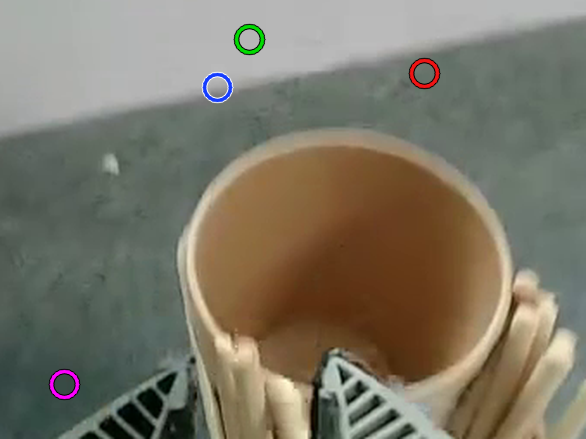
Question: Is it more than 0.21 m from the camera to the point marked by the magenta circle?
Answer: yes

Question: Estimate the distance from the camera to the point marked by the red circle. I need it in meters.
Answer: 0.526 m

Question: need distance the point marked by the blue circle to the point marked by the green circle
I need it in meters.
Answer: 0.038 m

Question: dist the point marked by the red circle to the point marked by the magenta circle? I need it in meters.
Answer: 0.310 m

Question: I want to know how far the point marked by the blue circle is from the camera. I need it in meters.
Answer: 0.502 m

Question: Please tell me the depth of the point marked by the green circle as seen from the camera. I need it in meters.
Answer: 0.485 m

